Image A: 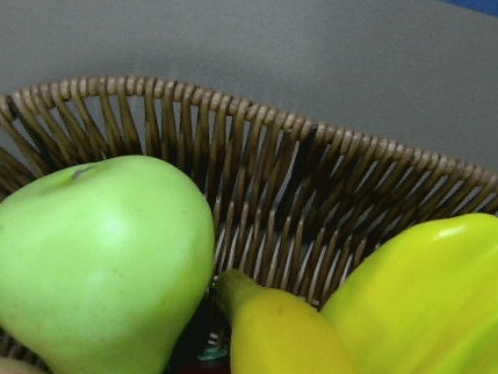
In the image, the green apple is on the left.
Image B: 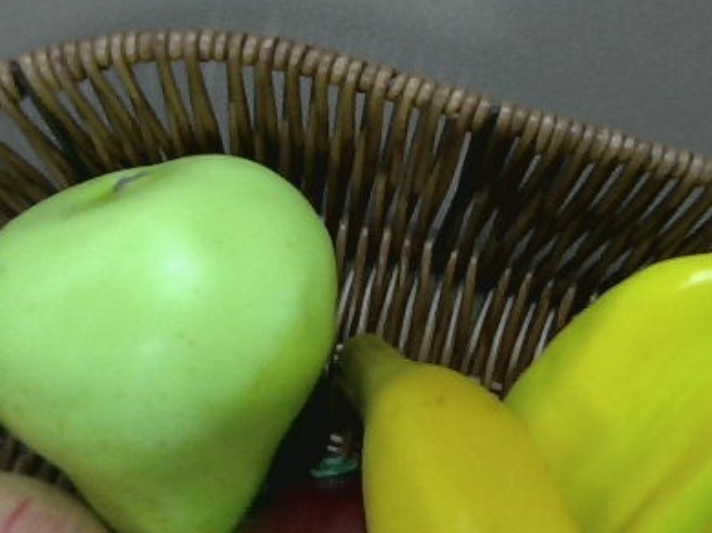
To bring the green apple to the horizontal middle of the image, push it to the right.
